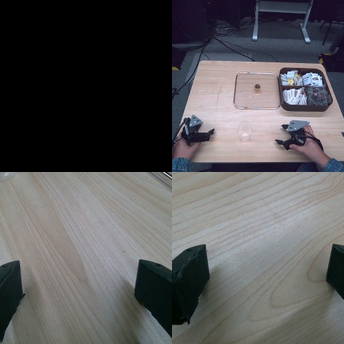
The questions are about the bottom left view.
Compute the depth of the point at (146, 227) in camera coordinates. 13.7 cm.
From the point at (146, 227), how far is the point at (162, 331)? 7.9 cm.
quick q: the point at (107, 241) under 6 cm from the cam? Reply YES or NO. NO.
